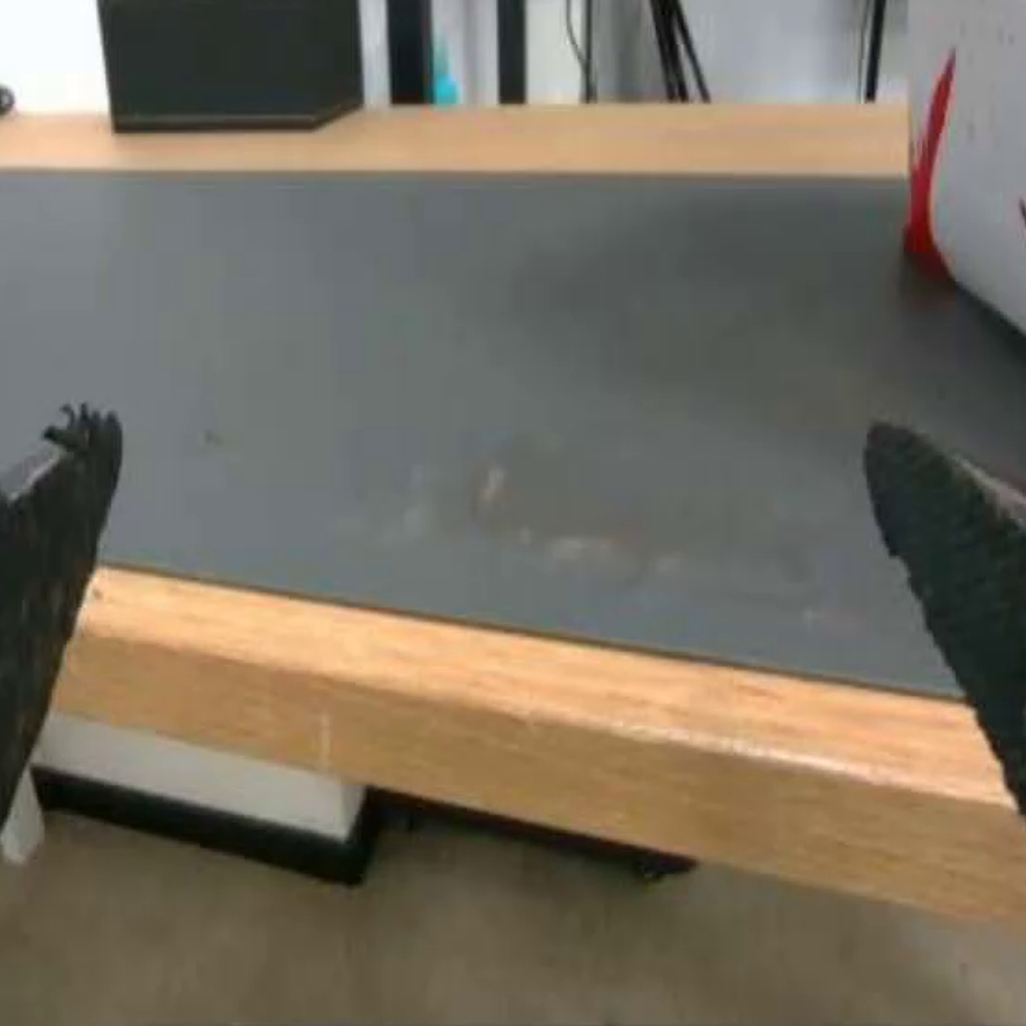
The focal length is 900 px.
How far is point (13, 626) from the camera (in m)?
0.097
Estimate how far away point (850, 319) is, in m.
0.349
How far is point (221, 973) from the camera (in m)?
1.116
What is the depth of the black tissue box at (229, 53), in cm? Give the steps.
Physical span ≈ 22.4 cm
Endpoints: (107, 62), (360, 44)
Span in pixels = √((360 - 107)² + (62 - 44)²) = 254 px
Depth = focal length · physical span / span in pixels = 900 · 22.4 / 254 = 79.4 cm
